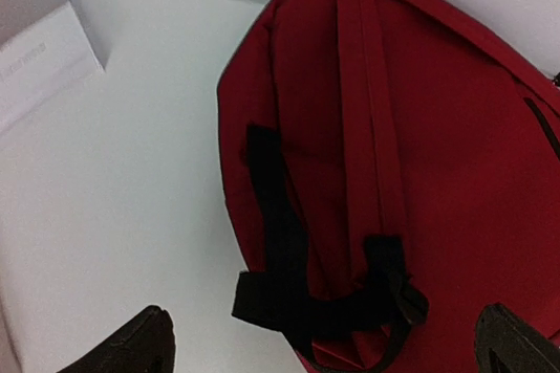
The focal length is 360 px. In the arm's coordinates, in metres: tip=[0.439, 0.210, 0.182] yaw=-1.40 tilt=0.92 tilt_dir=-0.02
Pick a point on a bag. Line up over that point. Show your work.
Bag: pixel (415, 182)
Going straight down, the gripper lands at: (289, 315)
Gap right in the picture ~ 0.086 m
Gap up in the picture ~ 0.086 m
Picture right, in the arm's axes = (cos(yaw), sin(yaw)) = (cos(-1.40), sin(-1.40)) = (0.170, -0.985)
Picture up, in the arm's axes = (-sin(yaw), cos(yaw)) = (0.985, 0.170)
Move = gap right * picture right + gap up * picture up = 0.086 * (0.170, -0.985) + 0.086 * (0.985, 0.170) = (0.099, -0.070) m
Goal = tip + move = (0.439, 0.210) + (0.099, -0.070) = (0.538, 0.140) m
Distance to move = sqrt(0.099**2 + (-0.070)**2) = 0.121 m
Already lined up (within 0.02 m)? 0.121 >= 0.02, so no
